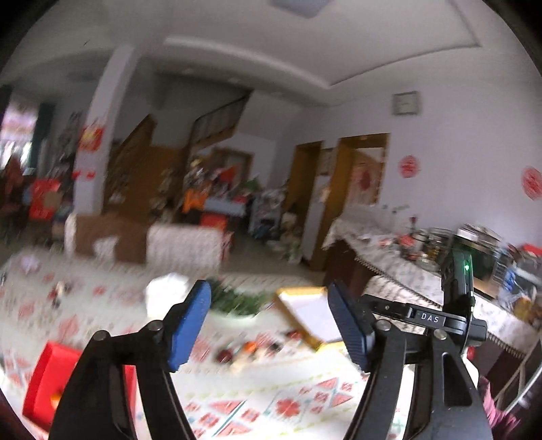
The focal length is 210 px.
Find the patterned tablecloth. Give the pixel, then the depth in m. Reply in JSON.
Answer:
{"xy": [271, 399], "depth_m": 0.318}

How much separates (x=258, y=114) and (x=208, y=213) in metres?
2.80

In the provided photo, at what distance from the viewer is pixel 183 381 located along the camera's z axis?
0.31 meters

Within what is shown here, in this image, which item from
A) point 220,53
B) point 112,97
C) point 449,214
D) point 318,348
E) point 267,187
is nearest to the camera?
point 318,348

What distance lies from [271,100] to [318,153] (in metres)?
1.65

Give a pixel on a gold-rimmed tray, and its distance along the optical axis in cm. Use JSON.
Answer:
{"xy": [312, 315], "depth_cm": 67.6}

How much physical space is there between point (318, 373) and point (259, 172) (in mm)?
4753

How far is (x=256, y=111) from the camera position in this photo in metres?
4.02

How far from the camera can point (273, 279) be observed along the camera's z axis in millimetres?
917

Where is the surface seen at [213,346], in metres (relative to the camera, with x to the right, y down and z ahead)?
(-0.140, 0.292, 0.445)

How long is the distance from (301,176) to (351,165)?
3.710 feet

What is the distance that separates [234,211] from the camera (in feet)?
9.88

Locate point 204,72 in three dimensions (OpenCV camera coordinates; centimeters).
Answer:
(-112.7, -268.2, 272.0)

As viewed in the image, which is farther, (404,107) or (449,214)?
(404,107)

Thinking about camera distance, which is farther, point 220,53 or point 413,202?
point 220,53

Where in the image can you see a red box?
(51, 382)

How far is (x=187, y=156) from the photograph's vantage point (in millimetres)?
3340

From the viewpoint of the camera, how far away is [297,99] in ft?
11.08

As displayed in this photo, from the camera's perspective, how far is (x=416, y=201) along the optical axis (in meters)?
1.65

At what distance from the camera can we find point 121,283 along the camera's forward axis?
562 mm
